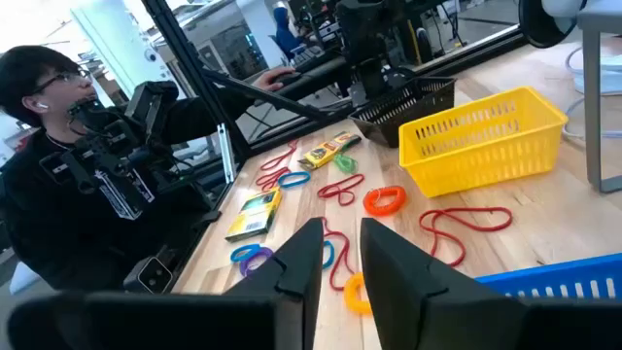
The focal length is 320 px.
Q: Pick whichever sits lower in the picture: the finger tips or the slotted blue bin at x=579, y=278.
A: the slotted blue bin at x=579, y=278
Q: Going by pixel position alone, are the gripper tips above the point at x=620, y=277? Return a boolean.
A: true
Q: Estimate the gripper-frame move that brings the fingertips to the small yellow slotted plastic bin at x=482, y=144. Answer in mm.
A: right 154, down 22 and forward 201
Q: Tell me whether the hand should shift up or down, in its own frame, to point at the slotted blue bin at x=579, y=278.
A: down
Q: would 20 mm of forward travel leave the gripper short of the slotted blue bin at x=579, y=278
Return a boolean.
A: true
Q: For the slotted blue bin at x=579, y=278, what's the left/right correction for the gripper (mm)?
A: right 136
